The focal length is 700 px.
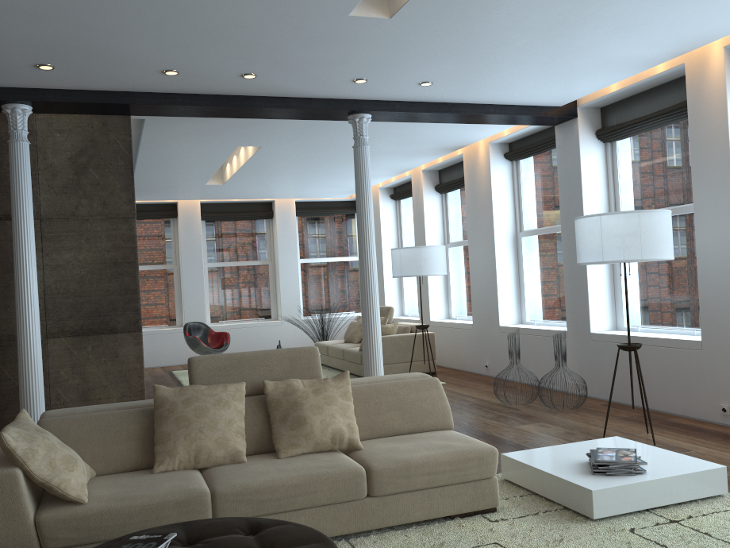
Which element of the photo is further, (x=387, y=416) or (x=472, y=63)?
(x=472, y=63)

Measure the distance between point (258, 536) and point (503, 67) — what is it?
432 centimetres

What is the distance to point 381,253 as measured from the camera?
41.5 ft

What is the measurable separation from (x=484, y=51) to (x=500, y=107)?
1.74m

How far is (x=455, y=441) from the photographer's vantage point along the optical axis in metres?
3.99

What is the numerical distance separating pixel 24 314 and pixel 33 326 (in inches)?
4.8

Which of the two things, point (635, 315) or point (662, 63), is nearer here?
point (662, 63)

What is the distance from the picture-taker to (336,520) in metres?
3.54

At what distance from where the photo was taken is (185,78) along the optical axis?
5.51m

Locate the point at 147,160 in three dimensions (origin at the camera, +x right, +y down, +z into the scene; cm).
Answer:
(-272, -142, 875)

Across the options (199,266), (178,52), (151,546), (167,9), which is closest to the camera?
(151,546)

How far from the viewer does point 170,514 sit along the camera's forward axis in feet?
10.7

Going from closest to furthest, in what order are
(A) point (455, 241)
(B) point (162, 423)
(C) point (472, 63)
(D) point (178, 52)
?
(B) point (162, 423)
(D) point (178, 52)
(C) point (472, 63)
(A) point (455, 241)

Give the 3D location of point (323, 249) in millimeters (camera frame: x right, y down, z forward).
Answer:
(-842, -489, 14209)

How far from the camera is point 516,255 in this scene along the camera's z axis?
29.7 feet

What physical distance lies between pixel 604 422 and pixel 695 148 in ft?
7.95

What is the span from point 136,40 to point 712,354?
5022 mm

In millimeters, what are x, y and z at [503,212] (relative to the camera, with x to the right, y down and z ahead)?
(1766, -784, 9006)

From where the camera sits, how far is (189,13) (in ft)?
13.9

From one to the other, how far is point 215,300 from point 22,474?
10403 millimetres

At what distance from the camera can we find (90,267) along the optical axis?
6.03 m

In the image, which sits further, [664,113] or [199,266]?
[199,266]

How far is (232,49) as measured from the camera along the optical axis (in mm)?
4923
